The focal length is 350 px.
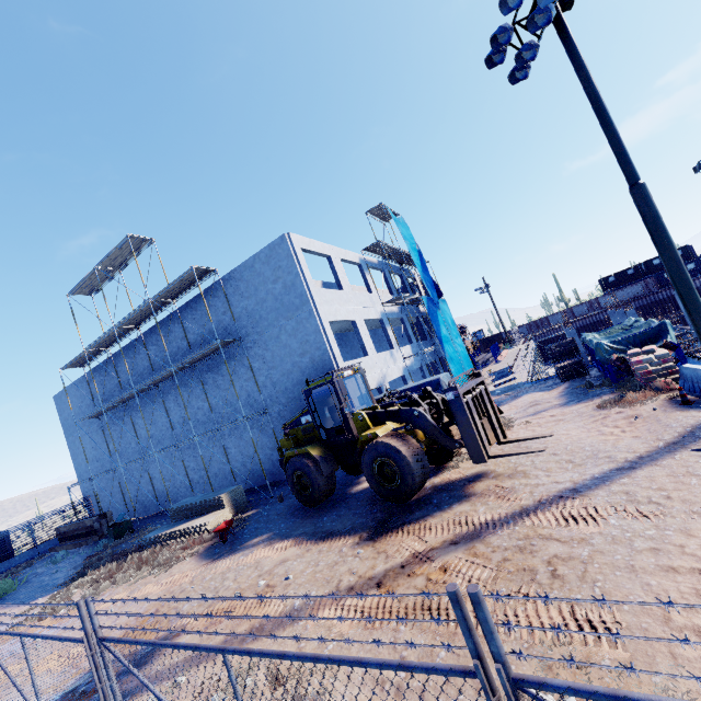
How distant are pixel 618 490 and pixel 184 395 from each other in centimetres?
2188

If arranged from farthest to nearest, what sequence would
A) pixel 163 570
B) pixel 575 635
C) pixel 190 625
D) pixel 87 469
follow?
pixel 87 469, pixel 163 570, pixel 190 625, pixel 575 635

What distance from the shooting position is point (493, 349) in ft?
128

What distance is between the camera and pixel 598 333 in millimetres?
18297

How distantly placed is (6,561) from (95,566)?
1561cm

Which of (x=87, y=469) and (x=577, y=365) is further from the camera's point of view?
(x=87, y=469)

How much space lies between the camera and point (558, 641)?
427 centimetres

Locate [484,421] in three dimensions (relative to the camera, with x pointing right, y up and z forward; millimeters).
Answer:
(3945, -2077, 10305)

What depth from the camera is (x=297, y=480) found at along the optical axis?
1306cm

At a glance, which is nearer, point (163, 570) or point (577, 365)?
point (163, 570)

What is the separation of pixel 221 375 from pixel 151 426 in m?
8.19

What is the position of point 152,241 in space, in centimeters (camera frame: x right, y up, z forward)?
(-1186, 654, 2103)

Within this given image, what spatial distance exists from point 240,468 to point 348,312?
10983mm

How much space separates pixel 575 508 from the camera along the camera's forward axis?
6746 mm

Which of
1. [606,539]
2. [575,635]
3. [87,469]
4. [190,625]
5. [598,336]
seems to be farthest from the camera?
[87,469]

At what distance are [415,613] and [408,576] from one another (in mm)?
1063

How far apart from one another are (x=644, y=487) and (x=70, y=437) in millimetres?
37583

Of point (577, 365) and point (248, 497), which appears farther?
point (248, 497)

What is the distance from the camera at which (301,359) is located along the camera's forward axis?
57.5ft

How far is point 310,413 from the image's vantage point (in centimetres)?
1330

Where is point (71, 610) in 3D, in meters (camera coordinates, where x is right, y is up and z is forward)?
(-9.31, -8.69, 11.71)

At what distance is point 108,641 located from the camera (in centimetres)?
335

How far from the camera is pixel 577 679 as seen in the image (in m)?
3.76
